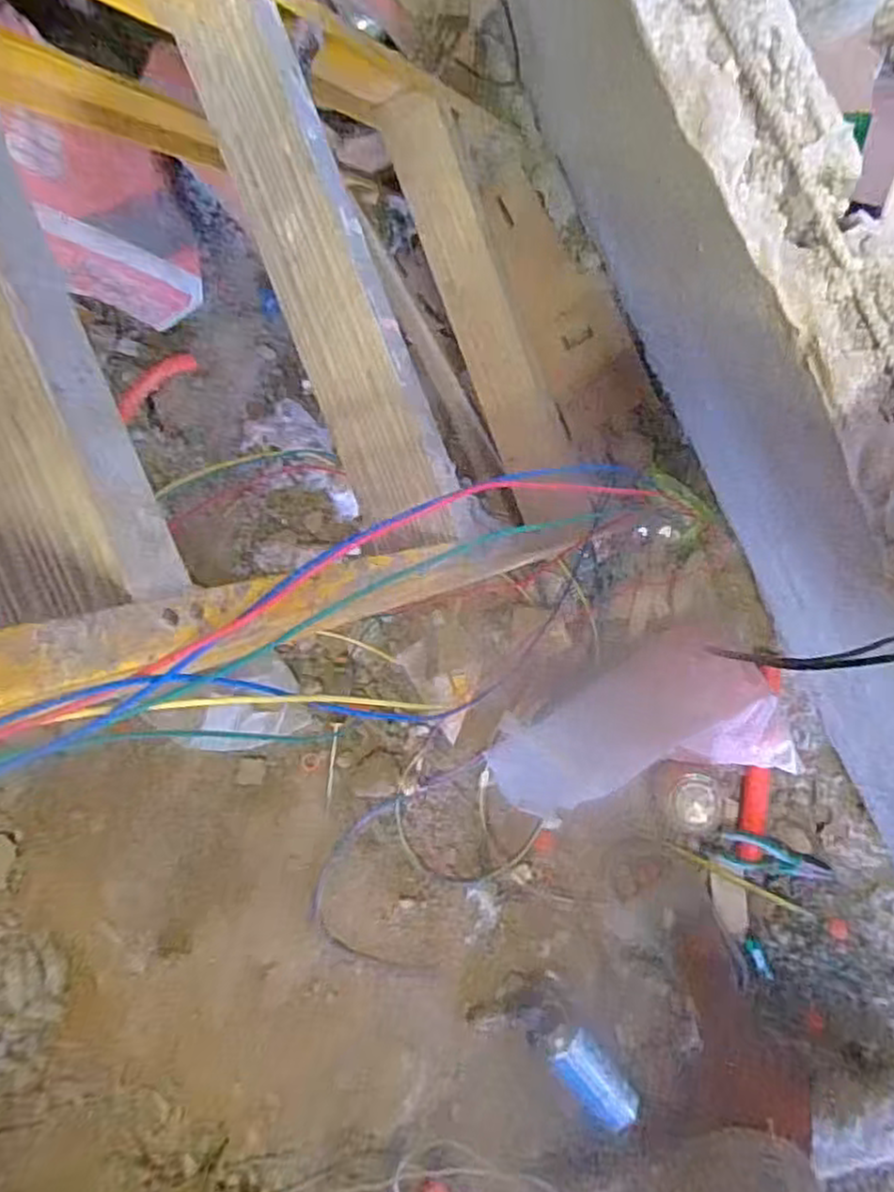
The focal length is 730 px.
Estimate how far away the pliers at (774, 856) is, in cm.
108.4
